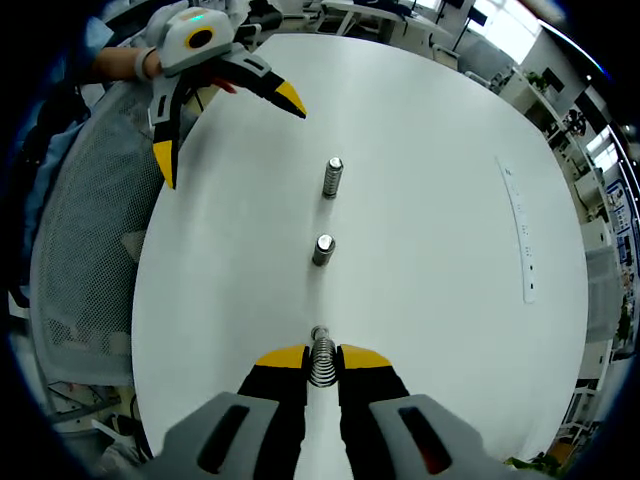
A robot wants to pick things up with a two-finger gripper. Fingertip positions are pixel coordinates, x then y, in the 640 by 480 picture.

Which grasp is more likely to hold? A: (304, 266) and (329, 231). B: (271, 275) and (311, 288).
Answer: A

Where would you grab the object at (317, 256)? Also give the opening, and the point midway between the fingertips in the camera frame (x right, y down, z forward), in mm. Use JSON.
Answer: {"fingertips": [[303, 247], [342, 259]], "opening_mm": 37, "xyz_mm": [-1, 6, 190]}

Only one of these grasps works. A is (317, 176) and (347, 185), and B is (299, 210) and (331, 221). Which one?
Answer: A

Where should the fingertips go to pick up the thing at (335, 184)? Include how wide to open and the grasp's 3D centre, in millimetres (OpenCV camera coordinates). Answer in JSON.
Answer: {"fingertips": [[314, 178], [349, 184]], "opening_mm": 36, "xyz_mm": [8, -68, 212]}

